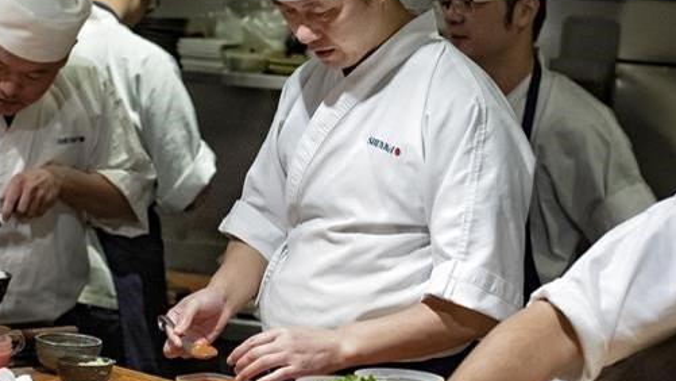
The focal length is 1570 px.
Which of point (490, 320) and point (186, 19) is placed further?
point (186, 19)

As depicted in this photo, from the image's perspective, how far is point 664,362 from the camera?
1.14 meters

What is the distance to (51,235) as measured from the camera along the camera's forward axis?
12.7ft

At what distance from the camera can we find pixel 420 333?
286cm

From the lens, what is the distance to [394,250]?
3.04 meters

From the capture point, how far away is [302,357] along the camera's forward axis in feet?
8.90

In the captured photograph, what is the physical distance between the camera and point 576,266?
2.57 metres

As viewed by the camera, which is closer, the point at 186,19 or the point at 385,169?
the point at 385,169

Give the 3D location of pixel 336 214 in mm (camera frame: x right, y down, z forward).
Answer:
(-3, 47, 3116)

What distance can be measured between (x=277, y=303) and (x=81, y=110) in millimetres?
1089

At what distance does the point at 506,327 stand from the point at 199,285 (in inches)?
124

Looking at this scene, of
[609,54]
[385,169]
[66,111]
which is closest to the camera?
[385,169]

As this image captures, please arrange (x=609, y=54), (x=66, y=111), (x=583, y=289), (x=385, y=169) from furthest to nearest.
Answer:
(x=609, y=54) > (x=66, y=111) > (x=385, y=169) > (x=583, y=289)

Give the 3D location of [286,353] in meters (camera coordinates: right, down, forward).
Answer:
(-0.09, 0.28, 2.71)

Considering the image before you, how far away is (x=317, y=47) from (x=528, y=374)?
3.03 ft

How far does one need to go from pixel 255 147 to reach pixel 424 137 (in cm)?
297

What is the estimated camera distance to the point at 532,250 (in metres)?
4.30

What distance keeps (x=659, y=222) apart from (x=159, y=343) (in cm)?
233

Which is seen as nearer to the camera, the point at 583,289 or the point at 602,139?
the point at 583,289

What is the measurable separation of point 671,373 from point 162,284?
3584mm

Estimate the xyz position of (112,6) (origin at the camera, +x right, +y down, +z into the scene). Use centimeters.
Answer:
(-74, -60, 511)

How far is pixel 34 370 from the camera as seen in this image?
3.00 m

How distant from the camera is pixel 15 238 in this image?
379 centimetres
